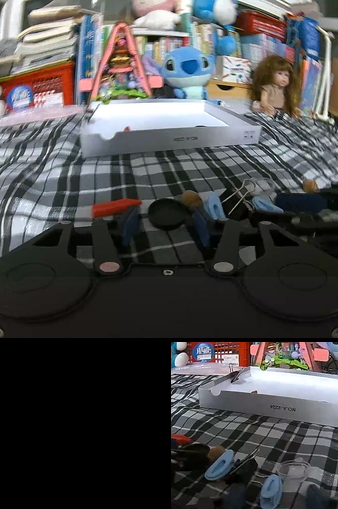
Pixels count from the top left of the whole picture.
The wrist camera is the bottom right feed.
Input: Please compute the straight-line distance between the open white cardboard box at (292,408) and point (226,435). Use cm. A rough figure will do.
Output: About 10 centimeters.
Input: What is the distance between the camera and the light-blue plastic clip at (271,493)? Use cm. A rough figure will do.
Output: About 16 centimeters.
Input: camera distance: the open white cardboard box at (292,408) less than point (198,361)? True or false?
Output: True.
